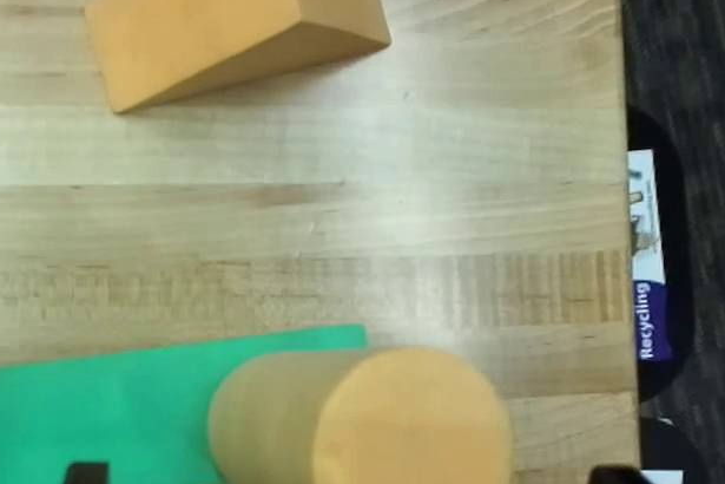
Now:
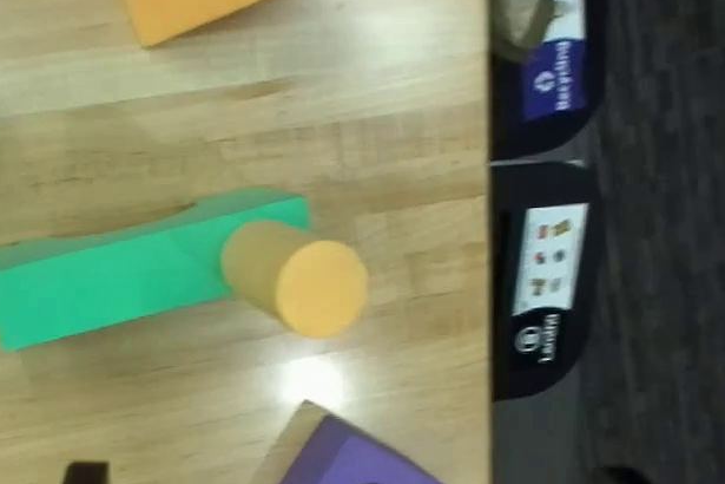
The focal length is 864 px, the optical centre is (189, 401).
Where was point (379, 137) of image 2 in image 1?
[469, 285]
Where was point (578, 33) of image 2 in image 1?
[659, 276]
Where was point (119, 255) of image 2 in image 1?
[11, 387]
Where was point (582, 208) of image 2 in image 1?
[677, 475]
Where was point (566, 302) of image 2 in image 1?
out of view
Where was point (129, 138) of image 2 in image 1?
[82, 243]
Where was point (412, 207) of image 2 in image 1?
[519, 395]
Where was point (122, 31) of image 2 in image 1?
[87, 88]
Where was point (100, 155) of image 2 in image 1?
[34, 263]
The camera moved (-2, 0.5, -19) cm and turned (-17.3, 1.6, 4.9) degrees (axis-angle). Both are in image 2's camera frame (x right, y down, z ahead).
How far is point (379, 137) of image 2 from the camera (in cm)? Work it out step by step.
Match in image 1: (469, 285)
Lens distortion: small
Corrected for the turn = (469, 285) rotated by (17.3, -1.6, -4.9) degrees = (444, -24)
Disparity in y = -24 - 137 = -161 px
Pixels from centre = -24 - 401 = -425 px
Depth = (focal length * move down - pixels from centre * move ahead) / disparity = (864 * 0.5 - (-425) * (-19)) / (-161) = (432 - 8075) / (-161) = -7643 / (-161) = 47.5 cm
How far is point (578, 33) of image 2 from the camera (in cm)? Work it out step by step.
Match in image 1: (659, 276)
Lens distortion: small
Corrected for the turn = (659, 276) rotated by (17.3, -1.6, -4.9) degrees = (650, -51)
Disparity in y = -51 - 33 = -84 px
Pixels from centre = -51 - 401 = -452 px
Depth = (focal length * move down - pixels from centre * move ahead) / disparity = (864 * 0.5 - (-452) * (-19)) / (-84) = (432 - 8588) / (-84) = -8156 / (-84) = 97.1 cm
